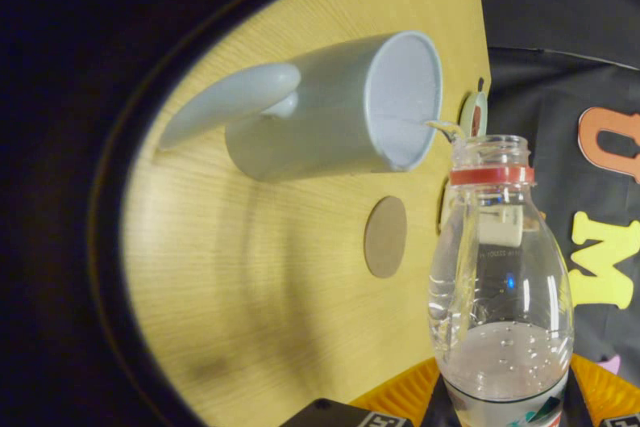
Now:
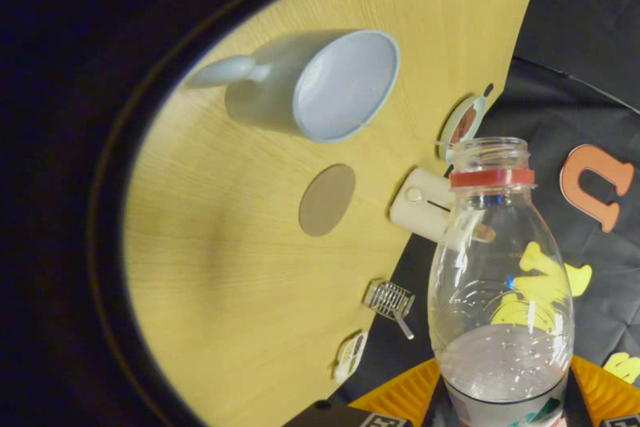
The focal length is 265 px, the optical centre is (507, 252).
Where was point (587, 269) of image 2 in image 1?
[636, 224]
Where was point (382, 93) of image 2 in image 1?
[435, 108]
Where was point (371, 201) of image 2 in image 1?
[423, 224]
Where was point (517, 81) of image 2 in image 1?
[502, 69]
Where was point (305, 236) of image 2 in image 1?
[379, 280]
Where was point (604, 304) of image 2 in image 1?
out of view
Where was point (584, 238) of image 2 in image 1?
[623, 196]
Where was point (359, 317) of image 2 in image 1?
hidden
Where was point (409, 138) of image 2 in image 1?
[434, 151]
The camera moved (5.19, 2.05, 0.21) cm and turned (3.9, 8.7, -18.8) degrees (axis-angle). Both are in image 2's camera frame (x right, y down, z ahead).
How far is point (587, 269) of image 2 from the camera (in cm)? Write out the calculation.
In image 1: (636, 224)
Lens distortion: too large to triangulate
Depth by eye ≈ 95.9 cm
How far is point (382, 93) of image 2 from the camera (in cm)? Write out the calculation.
In image 1: (435, 108)
Lens distortion: too large to triangulate
Depth by eye ≈ 12.6 cm
